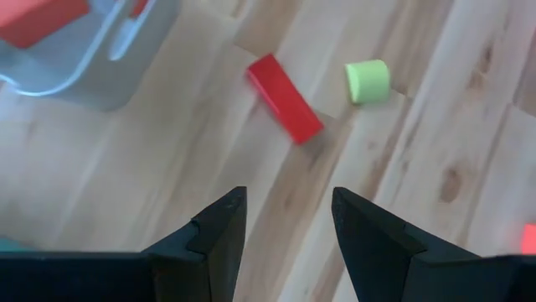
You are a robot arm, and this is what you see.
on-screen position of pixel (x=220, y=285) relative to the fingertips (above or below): below
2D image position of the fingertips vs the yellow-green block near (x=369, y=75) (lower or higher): lower
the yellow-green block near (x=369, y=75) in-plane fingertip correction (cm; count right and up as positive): 7.3, 4.0
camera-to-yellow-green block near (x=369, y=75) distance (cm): 22.6
